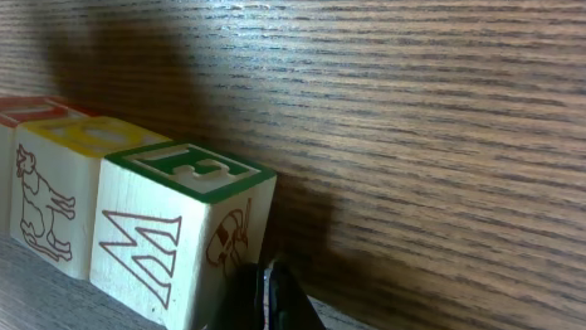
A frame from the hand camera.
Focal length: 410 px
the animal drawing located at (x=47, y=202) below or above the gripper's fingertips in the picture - Above
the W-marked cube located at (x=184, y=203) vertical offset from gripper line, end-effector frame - Up 28 millimeters
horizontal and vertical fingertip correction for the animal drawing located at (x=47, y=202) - Left 48 millimeters / up 19 millimeters
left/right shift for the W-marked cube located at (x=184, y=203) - Left 14 millimeters
